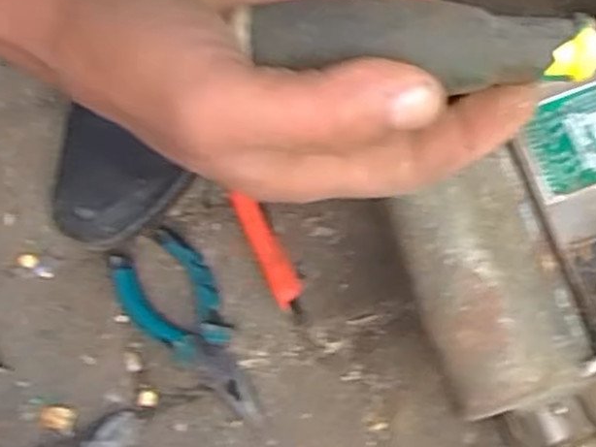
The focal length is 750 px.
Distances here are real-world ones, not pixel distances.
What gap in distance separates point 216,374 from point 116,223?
0.126 m

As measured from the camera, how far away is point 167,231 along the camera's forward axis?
1.852 ft

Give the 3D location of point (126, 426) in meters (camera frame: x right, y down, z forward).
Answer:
(-0.103, 0.128, 0.520)

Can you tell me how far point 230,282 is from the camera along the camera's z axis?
0.541 metres

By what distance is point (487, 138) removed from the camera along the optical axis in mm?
239

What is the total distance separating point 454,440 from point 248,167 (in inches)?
11.79

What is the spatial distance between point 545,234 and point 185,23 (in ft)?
0.624

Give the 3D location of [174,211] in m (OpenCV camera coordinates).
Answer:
(-0.082, -0.009, 0.567)

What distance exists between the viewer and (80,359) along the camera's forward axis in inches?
21.72

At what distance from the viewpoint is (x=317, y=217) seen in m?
0.535

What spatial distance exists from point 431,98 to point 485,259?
0.121 m

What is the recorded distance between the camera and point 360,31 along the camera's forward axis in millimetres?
222

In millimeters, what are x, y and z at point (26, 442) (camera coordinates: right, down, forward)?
(-169, 143, 551)

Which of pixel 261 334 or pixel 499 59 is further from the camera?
pixel 261 334

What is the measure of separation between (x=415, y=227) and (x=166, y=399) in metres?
0.276

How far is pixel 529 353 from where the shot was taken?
0.963ft

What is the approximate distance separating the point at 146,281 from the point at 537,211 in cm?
31.4

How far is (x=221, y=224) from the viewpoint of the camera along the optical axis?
0.557 metres

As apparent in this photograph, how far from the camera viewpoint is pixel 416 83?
205 millimetres
